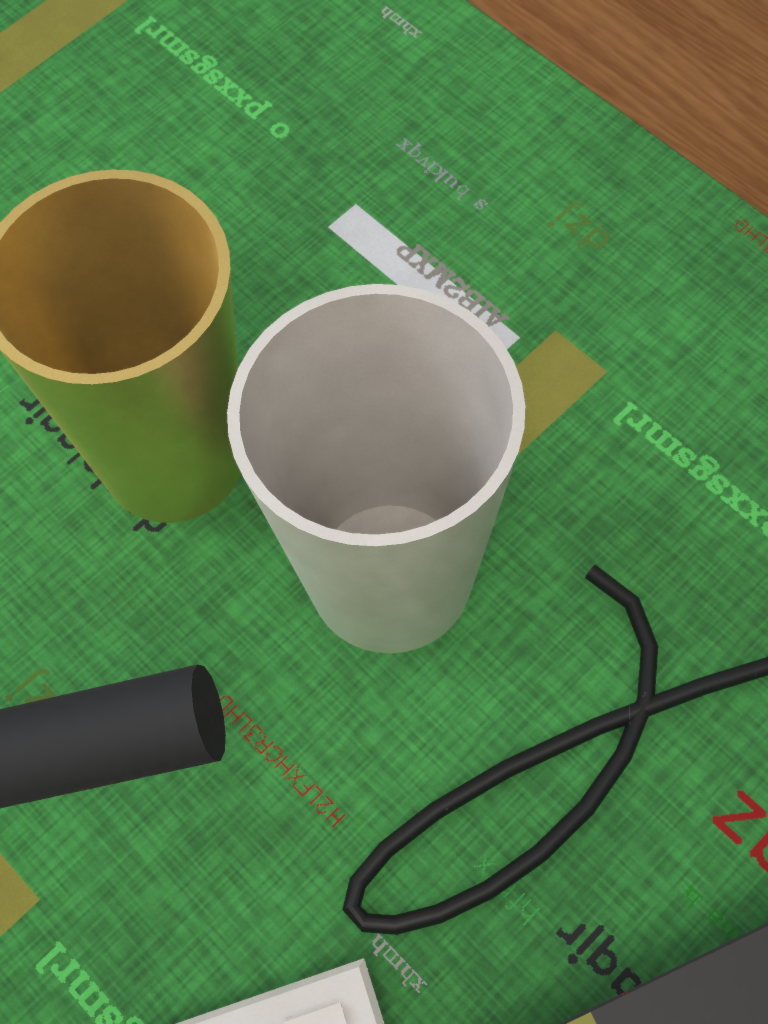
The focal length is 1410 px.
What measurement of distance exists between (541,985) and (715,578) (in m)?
0.136

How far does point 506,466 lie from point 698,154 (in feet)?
4.418

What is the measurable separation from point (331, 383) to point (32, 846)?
163 millimetres

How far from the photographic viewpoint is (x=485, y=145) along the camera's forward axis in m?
0.519

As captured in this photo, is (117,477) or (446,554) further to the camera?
(117,477)

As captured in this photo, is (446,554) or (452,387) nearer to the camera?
(446,554)

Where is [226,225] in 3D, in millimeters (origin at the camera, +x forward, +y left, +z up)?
(508, 57, 103)

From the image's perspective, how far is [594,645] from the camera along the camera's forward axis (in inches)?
17.20

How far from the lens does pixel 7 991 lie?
1.313 feet

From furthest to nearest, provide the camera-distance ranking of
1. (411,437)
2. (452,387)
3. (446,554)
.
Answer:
(411,437) → (452,387) → (446,554)

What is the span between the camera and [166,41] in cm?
54.6

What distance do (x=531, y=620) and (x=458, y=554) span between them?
8.5cm

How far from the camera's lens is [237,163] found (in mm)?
520

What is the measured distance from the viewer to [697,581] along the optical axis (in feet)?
1.458

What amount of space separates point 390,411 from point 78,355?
0.100 meters

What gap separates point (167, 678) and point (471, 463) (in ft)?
0.427

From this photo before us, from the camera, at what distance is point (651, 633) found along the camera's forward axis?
0.433 m

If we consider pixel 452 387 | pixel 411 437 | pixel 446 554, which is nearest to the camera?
pixel 446 554

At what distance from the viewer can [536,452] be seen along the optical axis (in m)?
0.465

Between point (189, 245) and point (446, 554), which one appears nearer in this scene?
point (446, 554)

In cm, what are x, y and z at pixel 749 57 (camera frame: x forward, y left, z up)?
(164.4, -42.6, 52.9)

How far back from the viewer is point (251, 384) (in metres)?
0.359

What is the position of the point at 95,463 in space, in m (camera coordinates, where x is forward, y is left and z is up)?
(0.420, 0.086, 0.014)
